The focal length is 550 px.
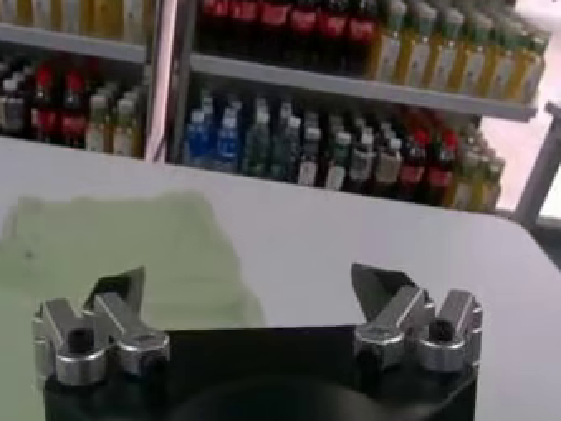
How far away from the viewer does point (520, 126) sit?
1922 millimetres

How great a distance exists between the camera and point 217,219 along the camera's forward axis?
50.4 cm

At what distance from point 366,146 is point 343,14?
333mm

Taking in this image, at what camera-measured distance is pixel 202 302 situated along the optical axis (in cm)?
39.9

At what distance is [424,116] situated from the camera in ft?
5.135

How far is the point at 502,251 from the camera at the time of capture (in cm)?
56.2

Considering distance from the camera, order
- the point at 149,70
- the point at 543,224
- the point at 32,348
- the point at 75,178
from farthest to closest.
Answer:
the point at 543,224, the point at 149,70, the point at 75,178, the point at 32,348

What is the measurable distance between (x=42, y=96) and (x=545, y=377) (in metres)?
1.280

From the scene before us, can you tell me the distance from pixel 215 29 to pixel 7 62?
61.3cm

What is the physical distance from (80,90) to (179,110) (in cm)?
25.8

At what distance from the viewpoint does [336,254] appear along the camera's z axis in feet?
1.619

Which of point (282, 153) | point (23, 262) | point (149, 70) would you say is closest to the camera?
point (23, 262)

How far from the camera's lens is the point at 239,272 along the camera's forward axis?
442 mm

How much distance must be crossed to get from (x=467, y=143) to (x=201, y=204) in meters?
1.208

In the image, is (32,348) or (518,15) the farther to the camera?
(518,15)

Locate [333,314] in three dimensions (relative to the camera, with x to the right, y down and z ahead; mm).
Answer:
(40, 78, 419)

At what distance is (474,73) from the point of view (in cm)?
136.0

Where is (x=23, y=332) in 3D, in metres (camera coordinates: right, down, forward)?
(-0.161, 0.076, 0.340)

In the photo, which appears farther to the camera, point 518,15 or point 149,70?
point 518,15

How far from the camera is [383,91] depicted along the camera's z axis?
134.9cm

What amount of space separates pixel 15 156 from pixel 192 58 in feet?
2.662

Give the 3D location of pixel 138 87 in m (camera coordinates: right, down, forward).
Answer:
(-0.388, -0.335, 1.473)

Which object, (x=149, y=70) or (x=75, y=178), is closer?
(x=75, y=178)
